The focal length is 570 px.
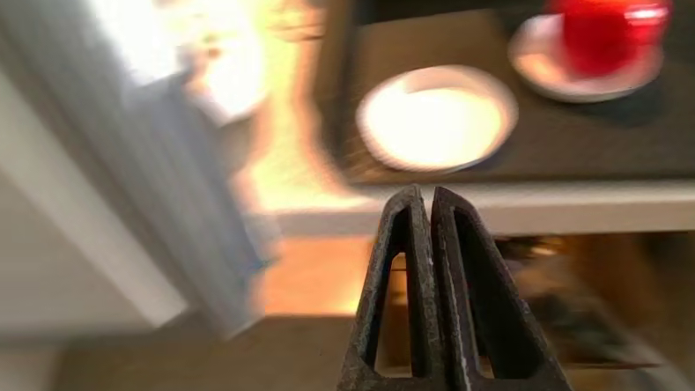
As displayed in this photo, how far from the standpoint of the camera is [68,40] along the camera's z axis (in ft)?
0.809

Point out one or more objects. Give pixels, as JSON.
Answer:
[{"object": "counter", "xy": [606, 203]}, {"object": "white dish", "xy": [436, 119]}]

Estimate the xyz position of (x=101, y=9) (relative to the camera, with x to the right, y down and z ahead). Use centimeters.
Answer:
(-10.6, -8.1, 25.6)

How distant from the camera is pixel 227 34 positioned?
0.504m

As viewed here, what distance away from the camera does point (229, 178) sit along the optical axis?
0.400 meters

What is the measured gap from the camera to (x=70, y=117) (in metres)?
0.275

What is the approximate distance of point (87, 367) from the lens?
1.262 metres

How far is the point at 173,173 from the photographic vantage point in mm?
331

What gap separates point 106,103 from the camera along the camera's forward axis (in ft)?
0.897

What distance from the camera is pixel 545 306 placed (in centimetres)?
95.4
